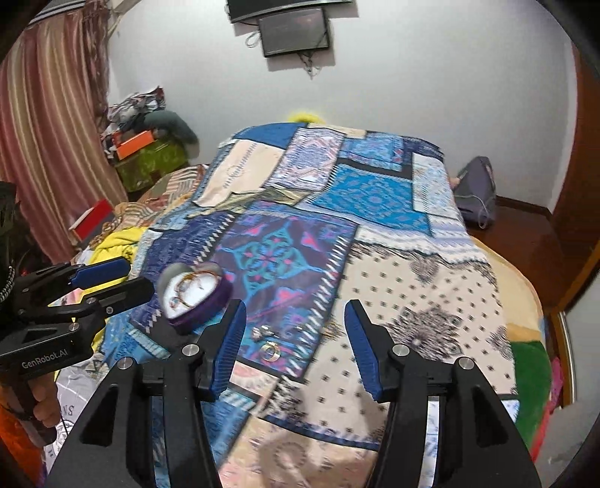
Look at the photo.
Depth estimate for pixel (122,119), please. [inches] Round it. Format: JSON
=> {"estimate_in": 45}
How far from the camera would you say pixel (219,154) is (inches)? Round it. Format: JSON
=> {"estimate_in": 27}
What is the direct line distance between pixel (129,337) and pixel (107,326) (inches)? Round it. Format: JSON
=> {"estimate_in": 9}
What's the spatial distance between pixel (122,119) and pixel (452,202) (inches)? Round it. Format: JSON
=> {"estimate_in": 78}
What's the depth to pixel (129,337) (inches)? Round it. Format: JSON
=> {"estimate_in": 10}
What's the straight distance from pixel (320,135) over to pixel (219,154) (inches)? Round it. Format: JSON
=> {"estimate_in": 13}
